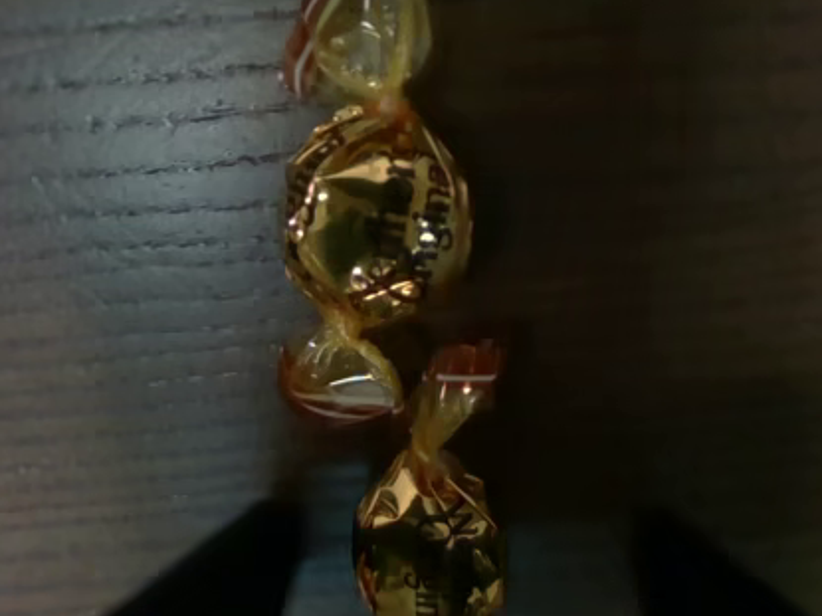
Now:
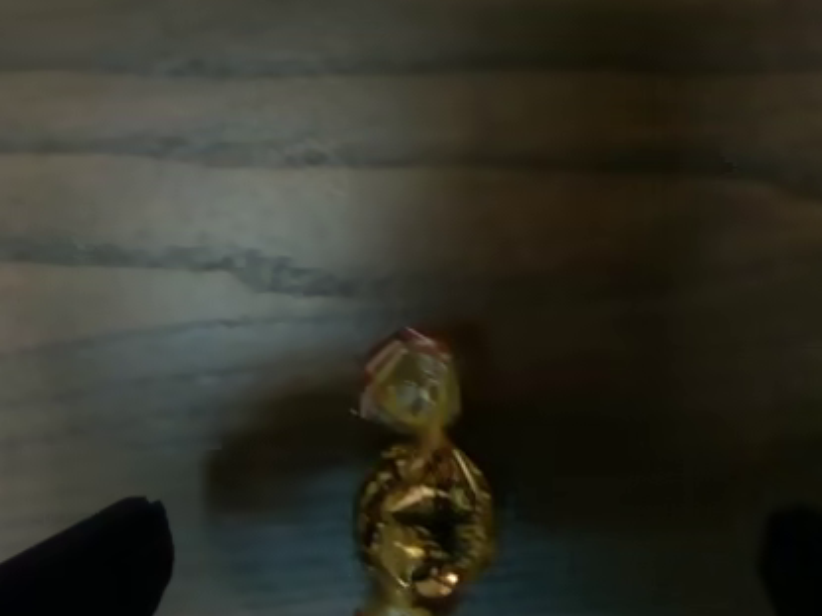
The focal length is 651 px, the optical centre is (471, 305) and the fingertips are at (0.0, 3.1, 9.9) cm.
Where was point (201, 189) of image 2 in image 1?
out of view
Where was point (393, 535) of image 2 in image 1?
[330, 217]
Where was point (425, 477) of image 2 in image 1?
[377, 144]
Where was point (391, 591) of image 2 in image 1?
[327, 310]
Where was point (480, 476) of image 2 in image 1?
[450, 160]
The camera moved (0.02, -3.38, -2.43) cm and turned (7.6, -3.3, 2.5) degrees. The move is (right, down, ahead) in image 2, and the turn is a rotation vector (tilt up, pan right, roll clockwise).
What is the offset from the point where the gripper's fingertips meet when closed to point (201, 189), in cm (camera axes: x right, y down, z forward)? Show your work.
Same point in image 1: out of view, so can't triangulate
Depth by eye: about 10.1 cm
Right of the camera = (x - centre x) * depth / focal length = (201 - 471) * 10.1 / 651 = -4.2 cm
Down from the camera = (y - centre y) * depth / focal length = (189 - 305) * 10.1 / 651 = -1.8 cm
Offset = (right, down, depth) - fingertips = (-4.2, -1.8, 10.1) - (0.0, 3.1, 9.9) = (-4.2, -4.9, 0.2) cm
Between the fingers? no
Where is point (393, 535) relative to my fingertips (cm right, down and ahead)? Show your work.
Same point in image 1: (330, 217)
Lens distortion: small
Without the rotation = (330, 217) rotated by (-7.6, 3.3, -2.5) degrees = (368, 310)
Shift in y = 310 - 535 = -225 px
Pixels from centre = 310 - 305 = 5 px
Depth = (focal length * move down - pixels from centre * move ahead) / shift = (651 * (-3.38) - 5 * (-2.43)) / (-225) = (-2200.38 - (-12.15)) / (-225) = -2188.23 / (-225) = 9.7 cm
Right of the camera = (x - centre x) * depth / focal length = (393 - 471) * 9.7 / 651 = -1.2 cm
Down from the camera = (y - centre y) * depth / focal length = (535 - 305) * 9.7 / 651 = 3.4 cm
Offset = (right, down, depth) - fingertips = (-1.2, 3.4, 9.7) - (0.0, 3.1, 9.9) = (-1.2, 0.3, -0.2) cm
Between the fingers? yes
